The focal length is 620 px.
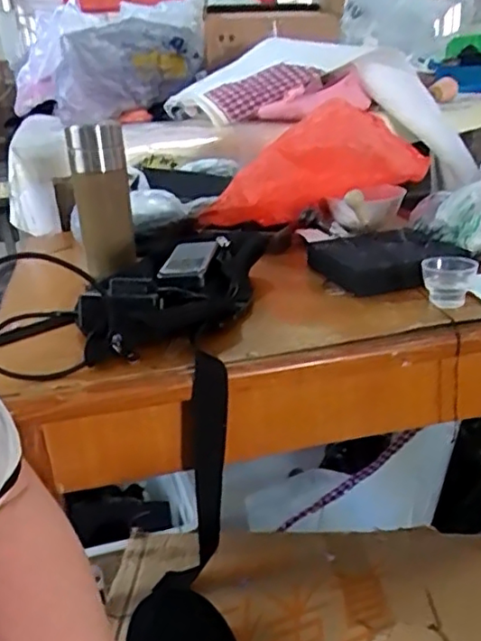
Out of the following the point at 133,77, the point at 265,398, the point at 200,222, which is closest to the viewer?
the point at 265,398

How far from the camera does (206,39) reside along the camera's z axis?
56.69 inches

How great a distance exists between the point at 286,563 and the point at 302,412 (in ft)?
0.679

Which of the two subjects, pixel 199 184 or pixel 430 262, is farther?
pixel 199 184

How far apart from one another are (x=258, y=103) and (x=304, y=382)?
0.716m

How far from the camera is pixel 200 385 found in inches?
22.79

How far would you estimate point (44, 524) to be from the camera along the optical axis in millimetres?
362

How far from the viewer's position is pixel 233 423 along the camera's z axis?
0.615m

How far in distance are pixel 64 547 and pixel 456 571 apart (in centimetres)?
47.9

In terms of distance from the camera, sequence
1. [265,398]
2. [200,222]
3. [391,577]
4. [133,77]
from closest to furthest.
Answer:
[265,398], [391,577], [200,222], [133,77]

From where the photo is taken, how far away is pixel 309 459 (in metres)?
1.243

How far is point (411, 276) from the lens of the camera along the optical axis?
681 mm

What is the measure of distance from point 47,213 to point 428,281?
0.695 m

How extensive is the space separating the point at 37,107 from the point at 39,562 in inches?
63.83

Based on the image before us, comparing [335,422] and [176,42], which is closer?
[335,422]

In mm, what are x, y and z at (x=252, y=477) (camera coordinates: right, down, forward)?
(24, 321, 1257)

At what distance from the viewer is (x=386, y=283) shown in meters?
0.703

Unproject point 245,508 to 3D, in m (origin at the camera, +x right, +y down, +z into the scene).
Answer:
(0.011, 0.383, 1.246)

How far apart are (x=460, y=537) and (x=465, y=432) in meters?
0.524

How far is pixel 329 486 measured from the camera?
1096 millimetres

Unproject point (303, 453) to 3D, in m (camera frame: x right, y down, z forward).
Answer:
(0.127, 0.267, 1.231)

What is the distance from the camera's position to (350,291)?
0.734 meters
